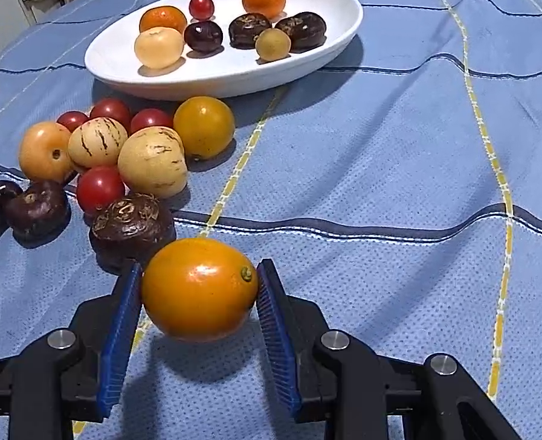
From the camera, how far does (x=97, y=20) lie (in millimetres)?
480

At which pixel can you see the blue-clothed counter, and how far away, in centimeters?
(409, 188), 19.0 centimeters

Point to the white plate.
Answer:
(330, 29)

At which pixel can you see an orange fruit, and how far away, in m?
[197,288], 0.110 m

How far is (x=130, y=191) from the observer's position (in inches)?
7.53

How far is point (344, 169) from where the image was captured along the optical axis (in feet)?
0.67

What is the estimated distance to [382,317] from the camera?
0.474 feet

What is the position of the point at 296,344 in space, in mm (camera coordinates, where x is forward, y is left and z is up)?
(86, -7, -30)

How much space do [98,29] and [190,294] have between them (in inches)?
19.42

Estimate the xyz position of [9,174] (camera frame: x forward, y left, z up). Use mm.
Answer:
(240, 205, 32)

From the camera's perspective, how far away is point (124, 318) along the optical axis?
9.1 centimetres

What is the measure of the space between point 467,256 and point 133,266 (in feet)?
0.45

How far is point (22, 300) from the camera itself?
16.4 centimetres

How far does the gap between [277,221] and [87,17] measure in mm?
546

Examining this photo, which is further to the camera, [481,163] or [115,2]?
[115,2]

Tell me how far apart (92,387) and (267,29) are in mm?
276

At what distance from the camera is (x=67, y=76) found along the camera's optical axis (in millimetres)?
342

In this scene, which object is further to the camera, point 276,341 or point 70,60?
point 70,60

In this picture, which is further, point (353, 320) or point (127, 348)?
point (353, 320)

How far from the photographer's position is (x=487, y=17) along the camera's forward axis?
0.31 m
